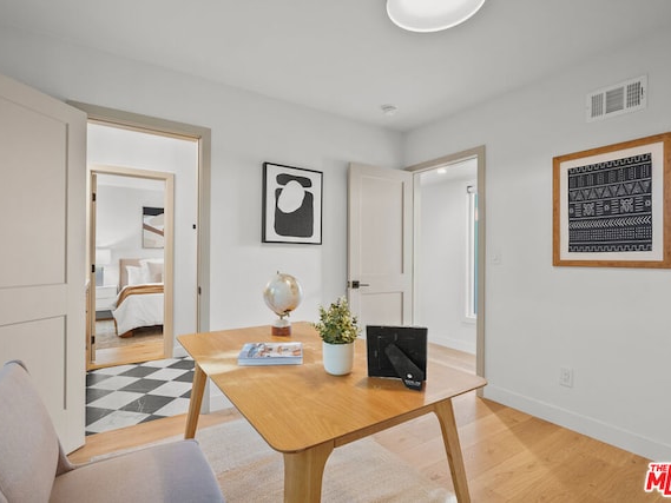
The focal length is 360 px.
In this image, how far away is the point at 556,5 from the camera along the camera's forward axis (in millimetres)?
1864

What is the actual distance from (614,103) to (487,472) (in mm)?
2366

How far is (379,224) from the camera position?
351 cm

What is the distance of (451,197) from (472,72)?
234 cm

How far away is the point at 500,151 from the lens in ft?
9.60

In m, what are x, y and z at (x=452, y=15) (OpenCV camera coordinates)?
(0.52, -1.06, 1.61)

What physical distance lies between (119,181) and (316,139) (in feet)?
14.4

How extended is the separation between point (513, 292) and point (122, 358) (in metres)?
3.96

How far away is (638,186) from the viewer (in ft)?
7.23

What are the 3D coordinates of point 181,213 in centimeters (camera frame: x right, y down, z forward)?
(-183, -44, 414)

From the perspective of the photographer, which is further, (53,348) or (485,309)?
(485,309)

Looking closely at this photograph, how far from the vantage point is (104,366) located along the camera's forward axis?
140 inches

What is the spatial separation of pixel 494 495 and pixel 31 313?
2550 millimetres

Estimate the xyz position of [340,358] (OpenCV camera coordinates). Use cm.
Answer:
(1, 38, 125)

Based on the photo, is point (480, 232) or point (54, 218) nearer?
point (54, 218)

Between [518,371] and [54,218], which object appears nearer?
[54,218]

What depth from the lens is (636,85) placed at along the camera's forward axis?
222 centimetres

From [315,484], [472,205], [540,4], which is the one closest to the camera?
[315,484]

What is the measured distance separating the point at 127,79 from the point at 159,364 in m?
2.76

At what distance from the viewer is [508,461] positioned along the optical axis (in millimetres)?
2090

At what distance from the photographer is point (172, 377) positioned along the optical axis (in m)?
3.34

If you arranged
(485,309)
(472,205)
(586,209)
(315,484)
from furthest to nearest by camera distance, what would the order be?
(472,205), (485,309), (586,209), (315,484)

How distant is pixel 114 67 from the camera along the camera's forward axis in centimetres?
229
